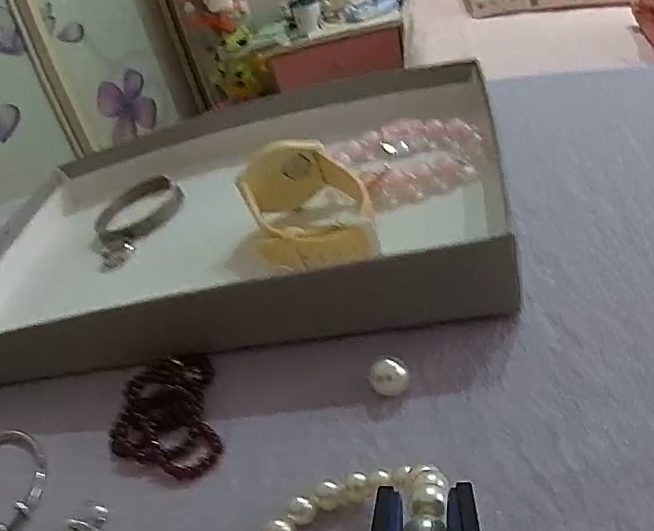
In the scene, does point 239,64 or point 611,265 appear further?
point 239,64

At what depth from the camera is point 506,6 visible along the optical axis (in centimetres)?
158.0

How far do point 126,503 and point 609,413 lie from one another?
6.67 inches

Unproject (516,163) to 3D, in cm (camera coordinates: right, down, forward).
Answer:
(9.8, -5.6, 29.9)

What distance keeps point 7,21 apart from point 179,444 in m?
1.575

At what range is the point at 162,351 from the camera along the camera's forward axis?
244mm

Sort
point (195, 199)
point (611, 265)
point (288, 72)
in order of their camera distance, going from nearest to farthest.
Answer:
point (611, 265) → point (195, 199) → point (288, 72)

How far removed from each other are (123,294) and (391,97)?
0.205 meters

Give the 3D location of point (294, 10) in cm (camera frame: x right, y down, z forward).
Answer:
(-14.4, -92.6, 200.1)

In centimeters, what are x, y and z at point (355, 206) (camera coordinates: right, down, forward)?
(1.4, -3.0, 30.1)

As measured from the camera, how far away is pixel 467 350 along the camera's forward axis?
20.3 centimetres

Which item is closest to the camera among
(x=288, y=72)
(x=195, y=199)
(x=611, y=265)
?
(x=611, y=265)

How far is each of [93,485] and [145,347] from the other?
63 mm

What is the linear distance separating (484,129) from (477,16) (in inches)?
59.92

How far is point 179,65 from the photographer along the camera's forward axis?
7.388 ft

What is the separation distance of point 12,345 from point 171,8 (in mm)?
2223

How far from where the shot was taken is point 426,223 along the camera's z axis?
0.272 meters

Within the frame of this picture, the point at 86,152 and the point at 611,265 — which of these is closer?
the point at 611,265

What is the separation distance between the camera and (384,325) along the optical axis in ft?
0.715

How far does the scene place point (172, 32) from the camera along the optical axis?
2.191 metres

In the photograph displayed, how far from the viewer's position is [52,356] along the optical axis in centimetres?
25.7

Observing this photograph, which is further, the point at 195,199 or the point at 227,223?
the point at 195,199

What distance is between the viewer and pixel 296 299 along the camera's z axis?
21.5 centimetres
